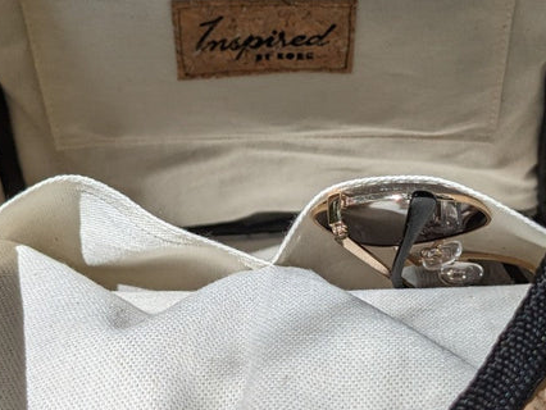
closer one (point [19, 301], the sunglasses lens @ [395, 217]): point [19, 301]
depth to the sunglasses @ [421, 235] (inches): 17.1
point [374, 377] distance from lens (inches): 13.3
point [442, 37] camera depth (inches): 18.0
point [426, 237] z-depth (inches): 17.1
